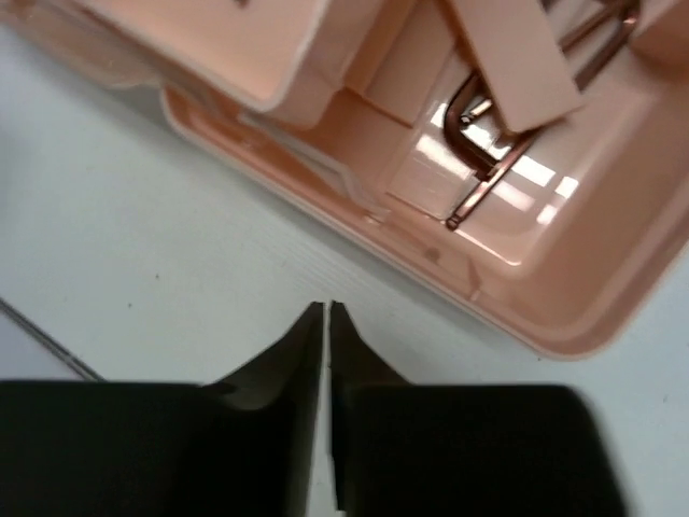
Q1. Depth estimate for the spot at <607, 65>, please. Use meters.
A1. Somewhere near 0.236 m.

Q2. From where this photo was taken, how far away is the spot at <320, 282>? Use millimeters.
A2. The camera is 289 mm from the spot at <320, 282>.

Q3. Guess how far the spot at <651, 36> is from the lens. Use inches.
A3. It's roughly 8.7 in from the lens.

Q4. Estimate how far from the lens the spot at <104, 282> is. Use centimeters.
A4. It's 32.6 cm away.

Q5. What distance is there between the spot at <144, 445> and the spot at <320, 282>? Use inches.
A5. I get 10.1 in.

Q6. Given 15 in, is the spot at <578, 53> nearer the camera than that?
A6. Yep.

